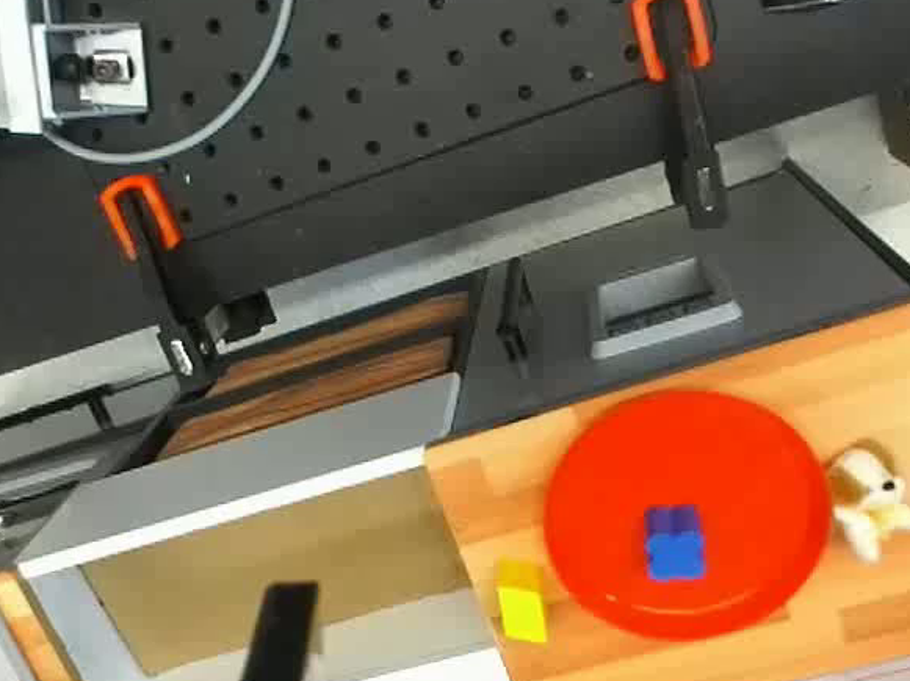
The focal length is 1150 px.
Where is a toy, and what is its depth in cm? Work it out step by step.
Location: (870, 501)
Edge pixels: (842, 452), (889, 539)
Size in the image = sqrt((889 - 842)**2 + (539 - 452)**2) = 99 px
Actual size ~ 6.7 cm
Distance from the camera = focal length * actual size / size in the image = 1150 * 6.7 / 99 = 77.8 cm
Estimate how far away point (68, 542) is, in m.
0.954
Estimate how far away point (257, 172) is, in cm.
59.1
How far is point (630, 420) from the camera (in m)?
0.762
